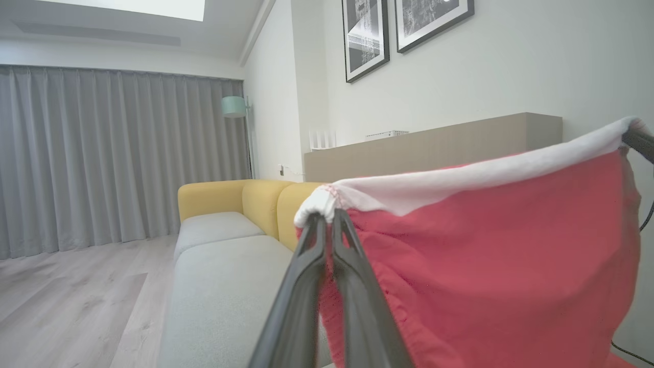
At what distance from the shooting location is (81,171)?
9.335 ft

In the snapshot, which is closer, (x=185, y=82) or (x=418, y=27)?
(x=418, y=27)

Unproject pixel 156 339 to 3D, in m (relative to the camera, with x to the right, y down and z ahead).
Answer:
(-0.817, 0.693, 1.165)

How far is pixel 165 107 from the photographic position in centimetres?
319.5

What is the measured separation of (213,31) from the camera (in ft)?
9.323

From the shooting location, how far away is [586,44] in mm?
703

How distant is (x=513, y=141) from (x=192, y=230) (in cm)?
198.6

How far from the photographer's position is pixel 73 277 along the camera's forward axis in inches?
76.95

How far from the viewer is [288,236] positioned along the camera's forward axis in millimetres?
1468

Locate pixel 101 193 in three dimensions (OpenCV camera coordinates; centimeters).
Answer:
(-271.1, -1.4, 291.7)

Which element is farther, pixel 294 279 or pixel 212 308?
pixel 212 308

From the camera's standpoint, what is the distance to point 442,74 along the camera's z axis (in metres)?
1.161

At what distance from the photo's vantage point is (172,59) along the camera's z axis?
3162mm

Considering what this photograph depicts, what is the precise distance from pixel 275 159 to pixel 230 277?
1.778 meters

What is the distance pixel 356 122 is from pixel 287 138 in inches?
28.25

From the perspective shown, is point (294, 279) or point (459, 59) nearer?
point (294, 279)

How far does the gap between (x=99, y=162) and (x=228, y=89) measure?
1847 millimetres

